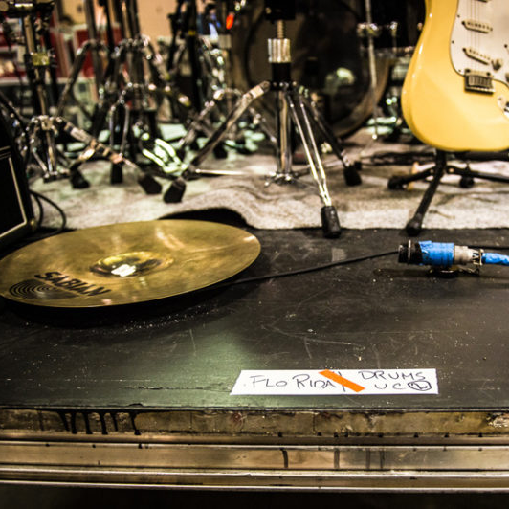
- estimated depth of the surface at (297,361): 35 in
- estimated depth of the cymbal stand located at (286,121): 56 in
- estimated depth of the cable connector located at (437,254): 42 in
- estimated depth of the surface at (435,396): 32 in
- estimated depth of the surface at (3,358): 35 in
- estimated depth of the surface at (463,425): 32 in
